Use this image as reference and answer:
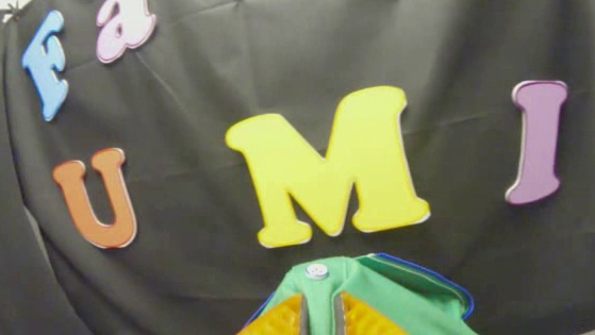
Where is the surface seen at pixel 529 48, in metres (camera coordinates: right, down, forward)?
(0.465, -0.278, 0.536)

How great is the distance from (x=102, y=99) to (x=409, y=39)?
29.28 inches

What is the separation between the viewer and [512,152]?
0.593m

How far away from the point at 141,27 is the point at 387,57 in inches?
23.31

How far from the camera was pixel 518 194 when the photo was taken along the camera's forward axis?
613 millimetres

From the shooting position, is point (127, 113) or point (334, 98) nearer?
point (334, 98)

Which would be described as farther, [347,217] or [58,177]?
[58,177]

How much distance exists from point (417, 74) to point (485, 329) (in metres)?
0.740

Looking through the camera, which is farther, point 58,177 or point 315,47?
point 58,177

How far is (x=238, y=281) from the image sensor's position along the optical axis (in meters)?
0.773

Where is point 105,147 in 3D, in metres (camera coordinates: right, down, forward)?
(-0.496, -0.056, 0.784)

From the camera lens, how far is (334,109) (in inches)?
25.33

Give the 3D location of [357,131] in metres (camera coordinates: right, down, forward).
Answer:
(0.112, -0.078, 0.639)

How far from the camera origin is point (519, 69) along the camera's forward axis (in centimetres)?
55.2

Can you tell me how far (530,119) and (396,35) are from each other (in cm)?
33.6

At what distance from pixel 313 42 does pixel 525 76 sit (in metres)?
0.437

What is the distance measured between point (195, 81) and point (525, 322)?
1.071m

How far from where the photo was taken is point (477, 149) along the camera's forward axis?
0.607 meters

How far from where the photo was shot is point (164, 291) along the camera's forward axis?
832 millimetres

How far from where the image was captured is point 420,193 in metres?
0.647

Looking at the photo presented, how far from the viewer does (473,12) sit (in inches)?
21.51
